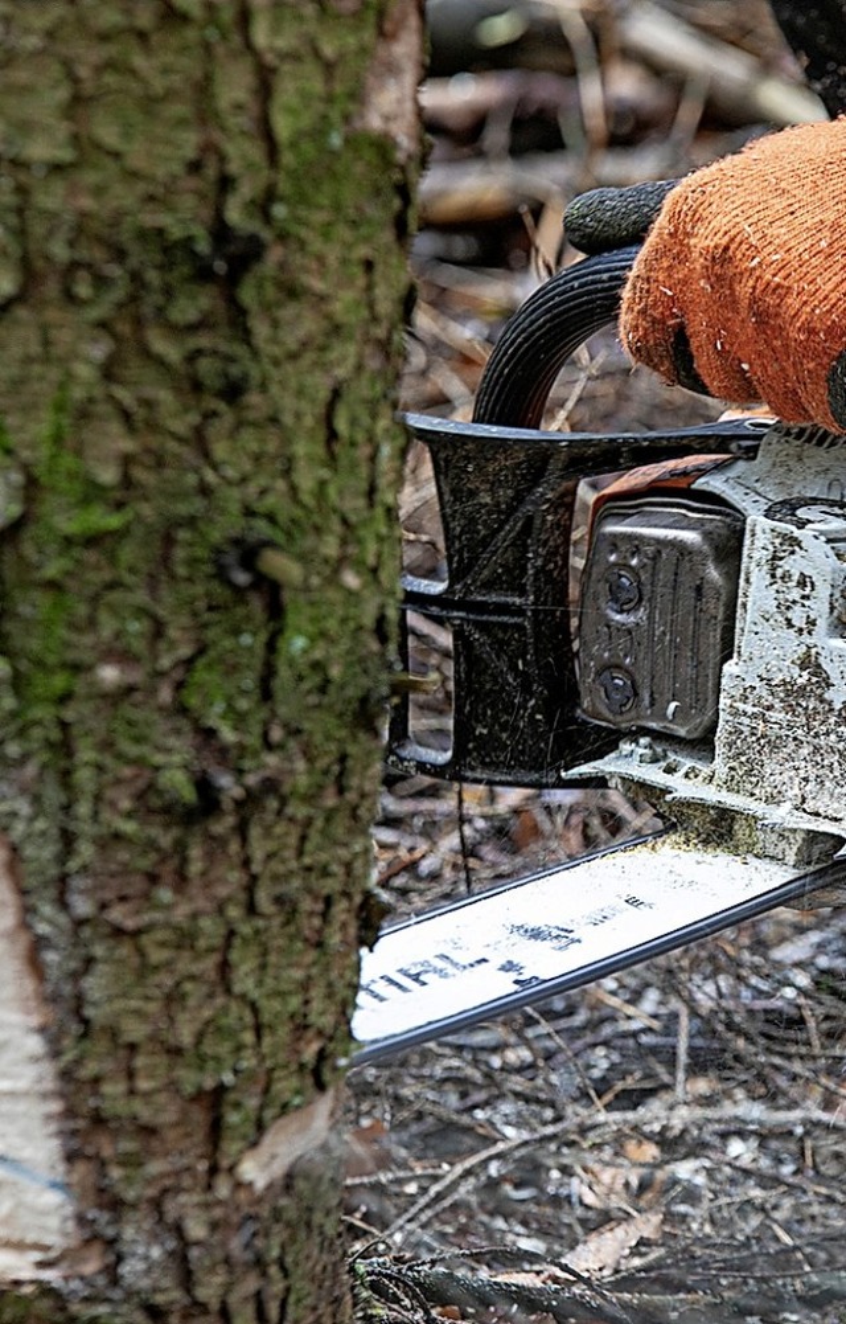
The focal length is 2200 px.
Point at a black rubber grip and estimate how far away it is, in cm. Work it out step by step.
Pixel: (549, 337)
Edges: (483, 421), (633, 246)
Span in pixels = √((633 - 483)² + (421 - 246)²) = 230 px
Actual span ≈ 9.0 cm
Depth = focal length × actual span / span in pixels = 2200 × 9.0 / 230 = 86.1 cm
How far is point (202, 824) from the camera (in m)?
0.565
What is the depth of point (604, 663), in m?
0.828
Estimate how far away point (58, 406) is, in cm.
53.6
